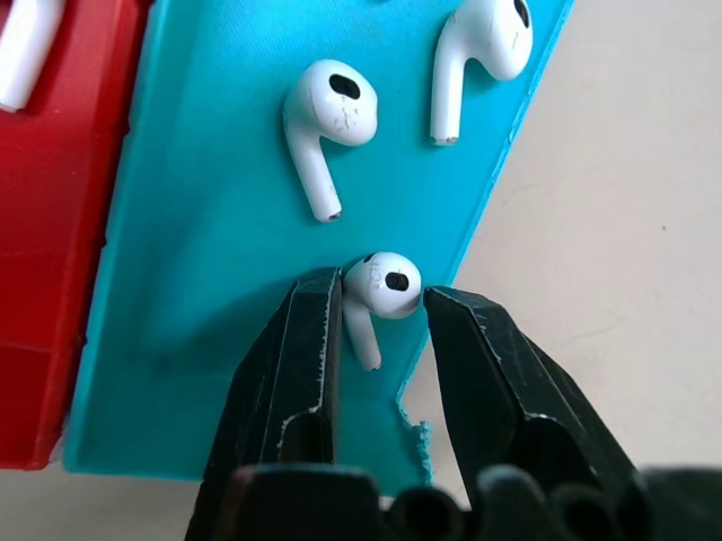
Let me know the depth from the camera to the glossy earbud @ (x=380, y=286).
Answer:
about 9.2 centimetres
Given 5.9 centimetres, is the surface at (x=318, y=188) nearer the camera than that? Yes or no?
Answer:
no
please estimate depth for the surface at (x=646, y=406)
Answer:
about 14.6 centimetres
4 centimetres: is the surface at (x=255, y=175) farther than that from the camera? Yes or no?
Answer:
yes
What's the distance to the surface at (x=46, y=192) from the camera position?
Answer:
about 8.2 centimetres
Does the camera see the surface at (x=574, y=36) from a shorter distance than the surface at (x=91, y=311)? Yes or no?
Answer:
no
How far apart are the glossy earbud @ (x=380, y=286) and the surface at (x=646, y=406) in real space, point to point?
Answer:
about 11.4 centimetres
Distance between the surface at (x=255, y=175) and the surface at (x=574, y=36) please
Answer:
about 7.7 centimetres
